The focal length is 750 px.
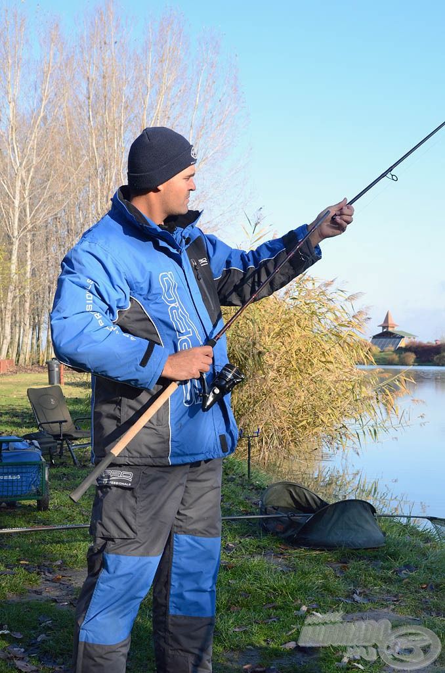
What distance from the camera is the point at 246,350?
977 centimetres

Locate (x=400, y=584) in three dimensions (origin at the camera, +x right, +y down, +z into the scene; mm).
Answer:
(1053, 1464, 4406)

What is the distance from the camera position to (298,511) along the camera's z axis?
5.61 m

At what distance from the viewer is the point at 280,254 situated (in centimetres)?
321

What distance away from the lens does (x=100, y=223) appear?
2725 mm

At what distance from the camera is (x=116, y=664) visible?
2510 mm

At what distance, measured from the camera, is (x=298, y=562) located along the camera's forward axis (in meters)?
4.76

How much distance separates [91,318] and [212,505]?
87 cm

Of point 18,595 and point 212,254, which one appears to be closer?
point 212,254

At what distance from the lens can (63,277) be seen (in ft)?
8.22

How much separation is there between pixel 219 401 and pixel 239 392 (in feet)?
22.9

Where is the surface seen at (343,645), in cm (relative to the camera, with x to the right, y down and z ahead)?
(57, 144, 348)

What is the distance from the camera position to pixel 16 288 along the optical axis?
2975 cm

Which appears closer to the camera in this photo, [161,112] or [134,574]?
[134,574]

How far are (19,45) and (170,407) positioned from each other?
87.0 feet

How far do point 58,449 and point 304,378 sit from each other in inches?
131

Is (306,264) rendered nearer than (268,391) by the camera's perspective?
Yes

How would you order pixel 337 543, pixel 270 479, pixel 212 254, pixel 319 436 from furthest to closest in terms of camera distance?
pixel 319 436 → pixel 270 479 → pixel 337 543 → pixel 212 254

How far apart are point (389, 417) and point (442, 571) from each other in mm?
5927

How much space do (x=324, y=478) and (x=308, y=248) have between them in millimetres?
6052

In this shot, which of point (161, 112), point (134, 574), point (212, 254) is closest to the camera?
point (134, 574)

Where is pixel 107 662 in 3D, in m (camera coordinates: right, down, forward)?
(-0.38, 1.09, 2.49)

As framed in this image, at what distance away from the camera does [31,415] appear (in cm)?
1271
